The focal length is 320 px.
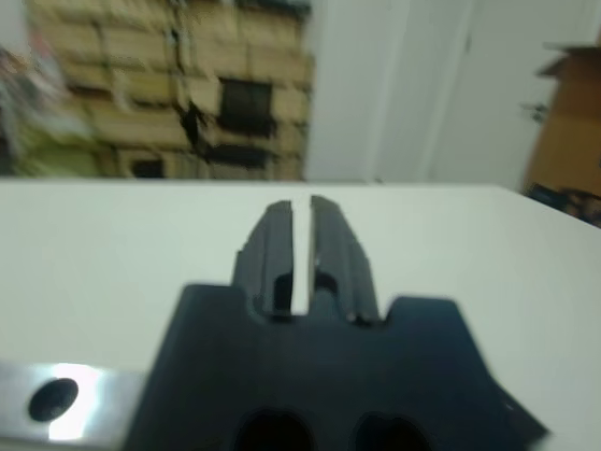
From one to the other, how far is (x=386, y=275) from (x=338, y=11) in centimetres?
264.6

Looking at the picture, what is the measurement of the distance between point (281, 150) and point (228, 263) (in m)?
2.600

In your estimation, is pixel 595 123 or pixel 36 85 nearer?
pixel 595 123

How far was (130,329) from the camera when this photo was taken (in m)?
0.274

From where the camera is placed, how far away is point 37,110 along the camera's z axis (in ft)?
6.386

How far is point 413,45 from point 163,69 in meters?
2.002

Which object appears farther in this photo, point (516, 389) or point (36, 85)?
point (36, 85)

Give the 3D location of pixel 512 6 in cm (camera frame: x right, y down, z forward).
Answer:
(147.2, -151.9, 221.2)

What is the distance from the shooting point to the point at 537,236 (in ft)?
2.003

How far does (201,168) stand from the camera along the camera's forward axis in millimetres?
2586

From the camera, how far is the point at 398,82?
267.5cm

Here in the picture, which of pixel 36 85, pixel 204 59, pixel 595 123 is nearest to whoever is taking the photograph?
pixel 595 123

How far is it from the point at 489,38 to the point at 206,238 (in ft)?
9.425

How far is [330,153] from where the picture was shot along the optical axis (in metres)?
2.823

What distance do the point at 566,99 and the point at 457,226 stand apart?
1.711 meters

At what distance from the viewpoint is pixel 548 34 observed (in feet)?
6.500

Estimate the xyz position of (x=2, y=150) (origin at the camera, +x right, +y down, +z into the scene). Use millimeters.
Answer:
(-2680, -679, 2806)

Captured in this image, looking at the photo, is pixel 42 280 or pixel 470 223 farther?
pixel 470 223

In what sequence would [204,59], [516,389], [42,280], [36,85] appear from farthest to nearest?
1. [204,59]
2. [36,85]
3. [42,280]
4. [516,389]

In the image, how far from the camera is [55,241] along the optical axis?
39.0 cm

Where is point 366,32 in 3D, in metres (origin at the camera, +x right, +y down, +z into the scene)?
(0.512, -1.505, 2.518)

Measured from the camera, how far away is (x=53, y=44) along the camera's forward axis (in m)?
2.309

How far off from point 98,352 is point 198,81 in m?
2.596
